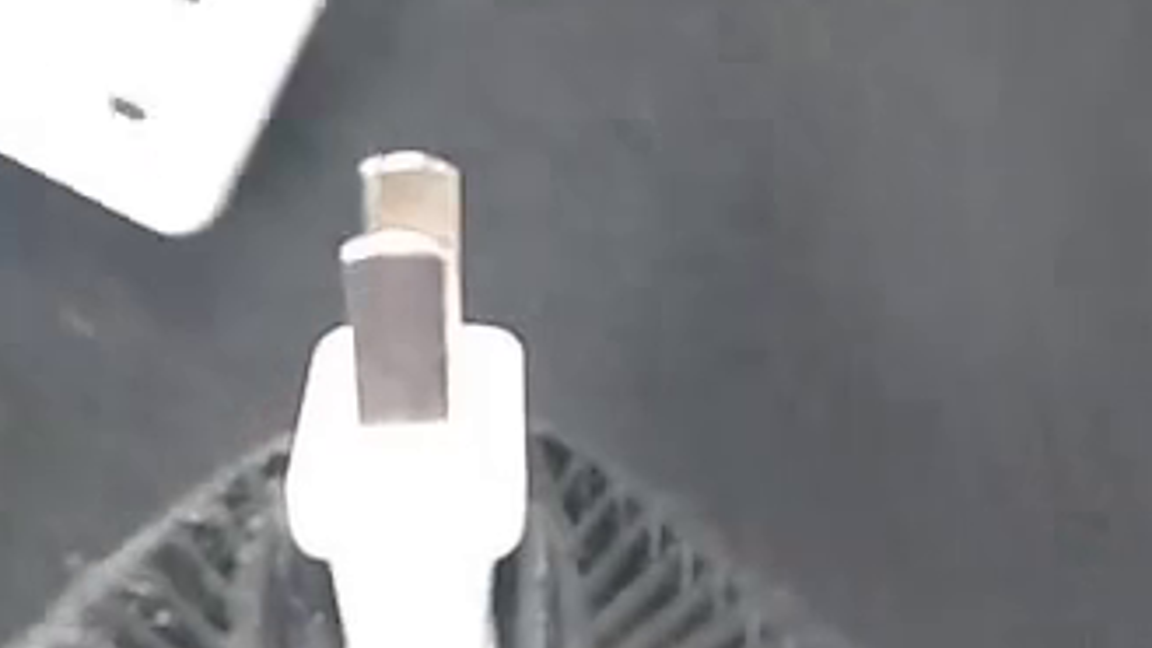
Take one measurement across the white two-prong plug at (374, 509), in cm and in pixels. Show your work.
True size ~ 1.8 cm
Edge pixels: (284, 500), (524, 525)
Apparent size = sqrt((524 - 284)**2 + (525 - 500)**2) = 241 px
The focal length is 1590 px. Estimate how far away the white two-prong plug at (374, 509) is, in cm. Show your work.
Distance = focal length * true size / apparent size = 1590 * 1.8 / 241 = 11.9 cm
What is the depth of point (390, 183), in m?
0.116
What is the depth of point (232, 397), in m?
0.167
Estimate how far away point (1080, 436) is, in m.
0.181
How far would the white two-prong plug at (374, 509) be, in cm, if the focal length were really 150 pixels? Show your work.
Distance = focal length * true size / apparent size = 150 * 1.8 / 241 = 1.1 cm
